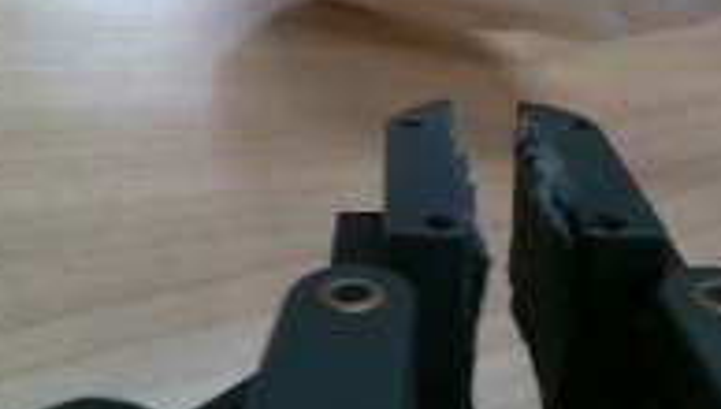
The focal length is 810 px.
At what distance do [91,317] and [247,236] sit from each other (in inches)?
1.25

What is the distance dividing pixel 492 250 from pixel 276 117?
0.054 meters

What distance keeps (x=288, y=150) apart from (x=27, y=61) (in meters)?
0.054

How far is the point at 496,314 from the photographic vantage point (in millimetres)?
159

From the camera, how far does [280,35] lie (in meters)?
0.190

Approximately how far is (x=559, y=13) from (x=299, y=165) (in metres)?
0.075

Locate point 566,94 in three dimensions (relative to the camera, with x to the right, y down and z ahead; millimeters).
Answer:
(55, -29, 212)

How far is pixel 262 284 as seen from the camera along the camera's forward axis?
14.7 centimetres

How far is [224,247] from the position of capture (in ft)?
0.490

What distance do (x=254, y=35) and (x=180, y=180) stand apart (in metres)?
0.048

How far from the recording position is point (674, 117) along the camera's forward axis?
222 millimetres

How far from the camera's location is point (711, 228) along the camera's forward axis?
0.197 m

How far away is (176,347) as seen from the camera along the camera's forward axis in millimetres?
134

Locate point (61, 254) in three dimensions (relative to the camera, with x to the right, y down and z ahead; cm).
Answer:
(-5.0, 0.8, 13.8)

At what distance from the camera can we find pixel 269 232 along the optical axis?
0.506 ft

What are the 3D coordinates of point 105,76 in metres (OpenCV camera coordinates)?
(-0.051, -0.026, 0.165)

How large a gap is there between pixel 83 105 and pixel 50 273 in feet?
0.126

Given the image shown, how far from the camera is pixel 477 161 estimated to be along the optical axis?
0.185 meters
